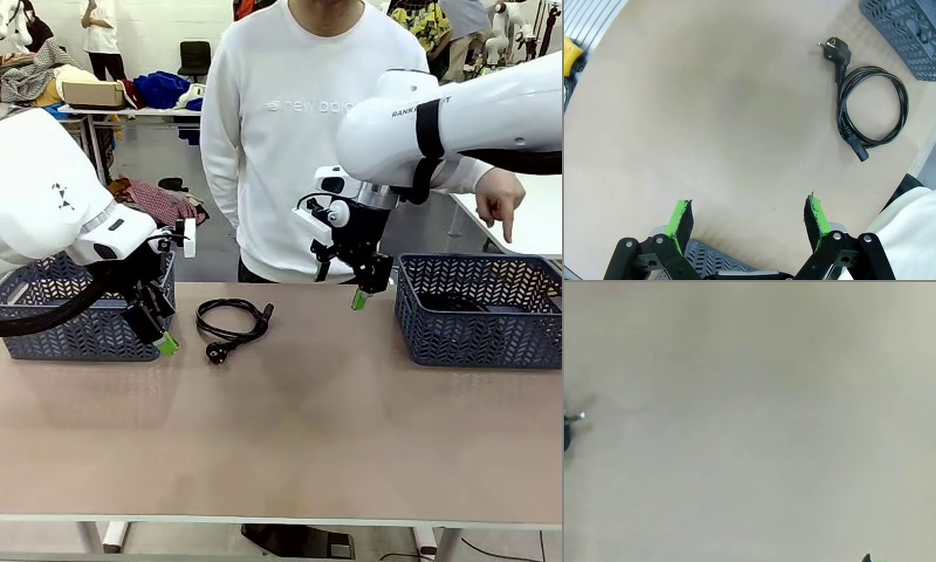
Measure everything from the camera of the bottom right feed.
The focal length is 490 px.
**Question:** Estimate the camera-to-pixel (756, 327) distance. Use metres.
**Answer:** 0.305 m

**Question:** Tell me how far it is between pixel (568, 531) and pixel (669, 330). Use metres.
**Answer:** 0.142 m

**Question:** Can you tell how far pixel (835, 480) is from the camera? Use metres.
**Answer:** 0.298 m

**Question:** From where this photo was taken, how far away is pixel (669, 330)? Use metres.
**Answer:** 0.302 m

